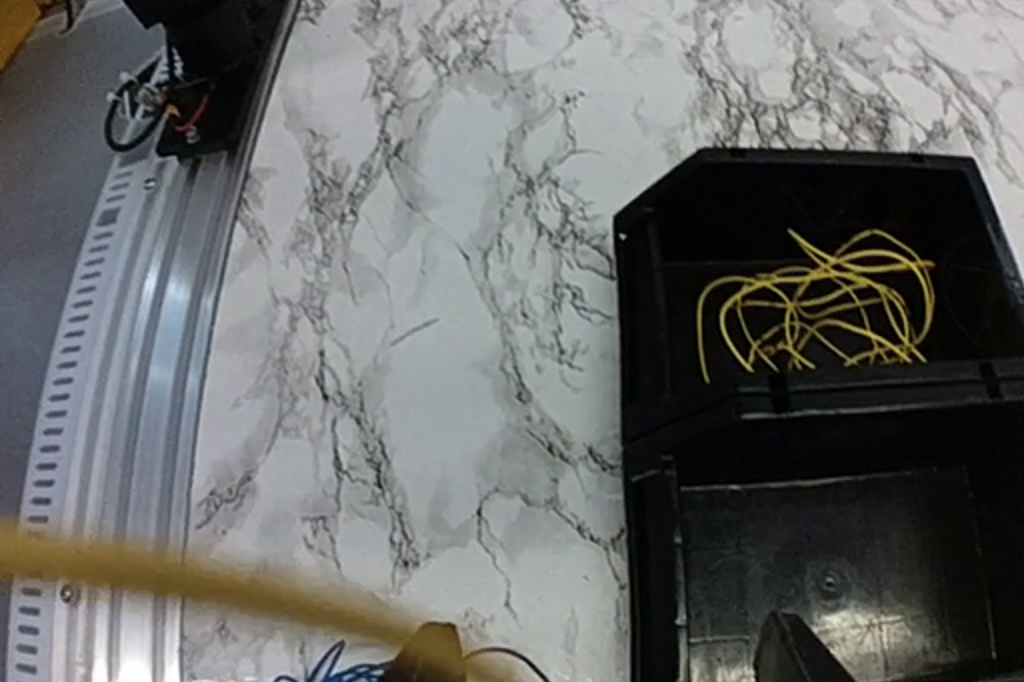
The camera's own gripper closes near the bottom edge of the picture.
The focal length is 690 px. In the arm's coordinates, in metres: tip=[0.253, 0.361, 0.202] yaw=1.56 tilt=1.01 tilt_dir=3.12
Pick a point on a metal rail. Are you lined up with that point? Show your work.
Metal rail: pixel (123, 349)
Spot straight below the gripper: (604, 676)
Gap right in the picture ≈ -0.284 m
Gap up in the picture ≈ 0.156 m
Picture right, in the arm's axes = (cos(yaw), sin(yaw)) = (cos(1.56), sin(1.56)) = (0.011, 1.000)
Picture up, in the arm's axes = (-sin(yaw), cos(yaw)) = (-1.000, 0.011)
Move = gap right × picture right + gap up × picture up = -0.284 × (0.011, 1.000) + 0.156 × (-1.000, 0.011) = (-0.159, -0.282) m
New position = tip + move = (0.253, 0.361) + (-0.159, -0.282) = (0.094, 0.079) m
Length of the move = √((-0.159)² + (-0.282)²) = 0.324 m
Lined up (within 0.02 m)? 0.324 ≥ 0.02, so no
